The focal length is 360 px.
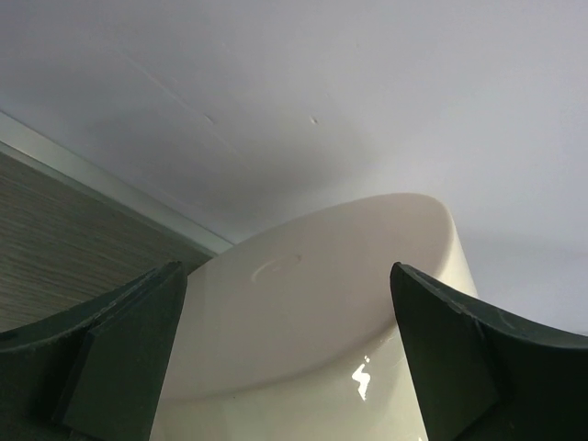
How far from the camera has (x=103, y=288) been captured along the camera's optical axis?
0.906ft

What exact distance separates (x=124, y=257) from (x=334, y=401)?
228 millimetres

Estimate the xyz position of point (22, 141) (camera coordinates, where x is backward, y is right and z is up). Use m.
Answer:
(-0.257, -0.196, 0.059)

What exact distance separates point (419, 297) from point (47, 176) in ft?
0.88

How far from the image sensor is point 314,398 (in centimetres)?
13.8

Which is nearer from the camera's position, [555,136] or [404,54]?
[404,54]

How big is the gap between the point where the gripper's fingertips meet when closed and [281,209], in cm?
23.3

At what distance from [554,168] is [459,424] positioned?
30.7 centimetres

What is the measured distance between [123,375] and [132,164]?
0.25 m

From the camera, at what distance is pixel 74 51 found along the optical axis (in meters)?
0.21

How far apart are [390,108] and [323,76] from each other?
56 mm

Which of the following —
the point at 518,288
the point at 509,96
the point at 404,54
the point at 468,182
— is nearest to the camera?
the point at 404,54

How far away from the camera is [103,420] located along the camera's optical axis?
8.4 centimetres

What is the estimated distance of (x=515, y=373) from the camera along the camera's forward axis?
6.5 cm

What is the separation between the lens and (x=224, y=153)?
0.979ft

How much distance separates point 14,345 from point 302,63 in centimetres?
20.7

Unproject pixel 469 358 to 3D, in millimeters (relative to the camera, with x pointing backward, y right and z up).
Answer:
(-82, 40, -31)

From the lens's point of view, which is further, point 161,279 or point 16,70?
point 16,70

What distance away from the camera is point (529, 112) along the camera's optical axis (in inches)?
10.04

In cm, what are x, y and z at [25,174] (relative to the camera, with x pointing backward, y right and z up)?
(-24.6, -18.6, 3.3)

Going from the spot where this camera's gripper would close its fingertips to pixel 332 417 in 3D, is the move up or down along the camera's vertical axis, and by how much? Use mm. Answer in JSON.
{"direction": "down", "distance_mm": 56}

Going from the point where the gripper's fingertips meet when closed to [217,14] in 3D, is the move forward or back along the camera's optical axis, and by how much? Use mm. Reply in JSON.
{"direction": "forward", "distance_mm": 45}

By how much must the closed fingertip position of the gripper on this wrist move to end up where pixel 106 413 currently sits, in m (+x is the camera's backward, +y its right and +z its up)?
(0.064, -0.042, -0.028)

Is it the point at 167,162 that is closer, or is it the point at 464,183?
the point at 167,162

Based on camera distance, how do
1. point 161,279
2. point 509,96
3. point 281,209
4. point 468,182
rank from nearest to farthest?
point 161,279 → point 509,96 → point 468,182 → point 281,209

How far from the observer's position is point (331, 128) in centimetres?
27.2

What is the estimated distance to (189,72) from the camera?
227mm
